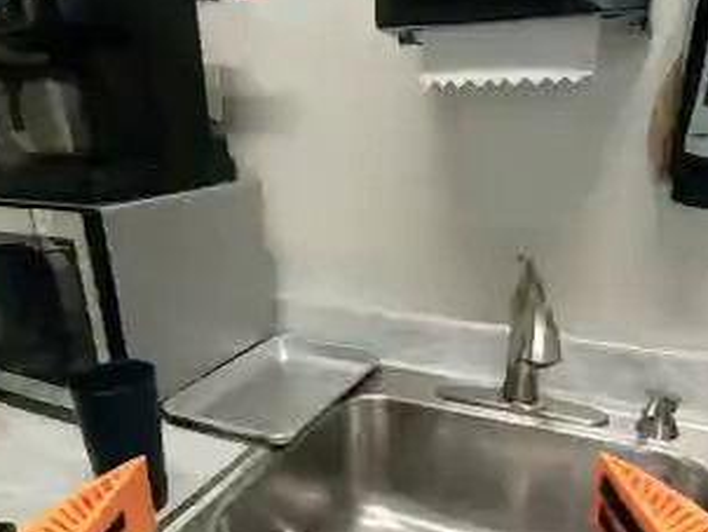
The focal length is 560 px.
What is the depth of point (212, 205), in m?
0.869
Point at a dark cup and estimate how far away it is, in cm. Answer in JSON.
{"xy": [118, 413], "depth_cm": 59.9}
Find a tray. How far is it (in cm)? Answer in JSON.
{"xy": [263, 397], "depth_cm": 84.9}
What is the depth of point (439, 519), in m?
0.849
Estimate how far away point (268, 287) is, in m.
1.047
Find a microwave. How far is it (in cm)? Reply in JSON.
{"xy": [165, 280], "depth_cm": 80.8}
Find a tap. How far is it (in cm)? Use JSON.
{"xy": [535, 350], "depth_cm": 77.9}
